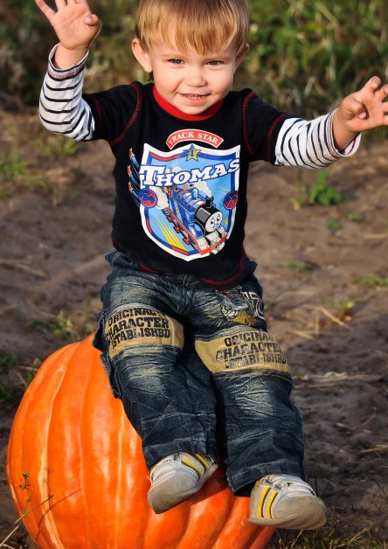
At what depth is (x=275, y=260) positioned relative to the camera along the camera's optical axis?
5654mm

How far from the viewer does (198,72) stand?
9.80ft

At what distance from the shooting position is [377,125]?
2.93 meters

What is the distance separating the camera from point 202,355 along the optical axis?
127 inches

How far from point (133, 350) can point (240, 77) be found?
4.57 meters

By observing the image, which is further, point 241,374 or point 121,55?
point 121,55

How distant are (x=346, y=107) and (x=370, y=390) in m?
2.00

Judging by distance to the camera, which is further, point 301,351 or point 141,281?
point 301,351

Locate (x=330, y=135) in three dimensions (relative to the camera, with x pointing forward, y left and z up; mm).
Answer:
(3037, -415, 423)

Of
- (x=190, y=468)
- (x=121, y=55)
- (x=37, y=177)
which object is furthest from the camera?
(x=121, y=55)

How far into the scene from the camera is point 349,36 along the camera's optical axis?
7.58 metres

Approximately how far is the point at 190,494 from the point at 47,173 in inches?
149

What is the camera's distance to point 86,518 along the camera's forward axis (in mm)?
3154

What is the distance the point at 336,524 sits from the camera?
3.60 metres

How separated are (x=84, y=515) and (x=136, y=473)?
240 millimetres

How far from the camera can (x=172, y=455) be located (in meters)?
2.91

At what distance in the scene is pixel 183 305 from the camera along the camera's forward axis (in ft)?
10.6

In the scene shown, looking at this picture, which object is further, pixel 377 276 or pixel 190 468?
pixel 377 276

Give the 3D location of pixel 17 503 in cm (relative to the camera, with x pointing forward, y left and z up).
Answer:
(338, 59, -77)

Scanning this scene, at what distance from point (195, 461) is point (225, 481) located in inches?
10.0

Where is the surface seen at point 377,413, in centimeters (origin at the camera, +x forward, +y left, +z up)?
(445, -82, -62)

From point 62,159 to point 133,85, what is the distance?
335 cm

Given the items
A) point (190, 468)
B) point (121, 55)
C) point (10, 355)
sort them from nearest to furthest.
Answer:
point (190, 468)
point (10, 355)
point (121, 55)
